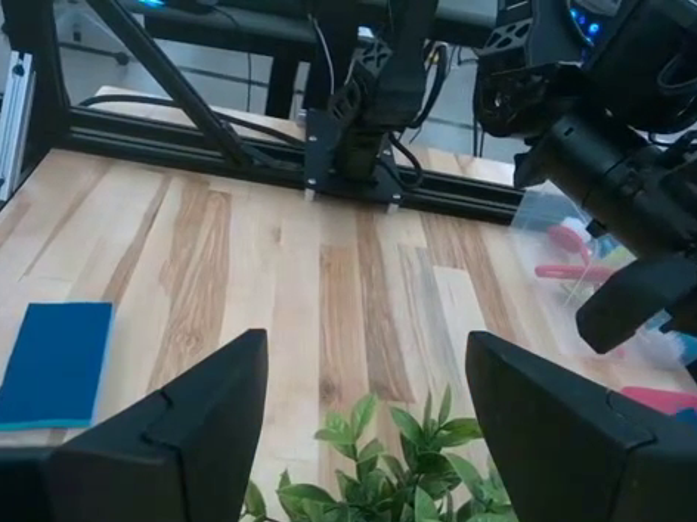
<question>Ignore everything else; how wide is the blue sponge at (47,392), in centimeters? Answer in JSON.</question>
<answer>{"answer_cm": 6.7}</answer>
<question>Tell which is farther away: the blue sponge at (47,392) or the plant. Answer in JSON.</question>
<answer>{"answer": "blue sponge"}</answer>
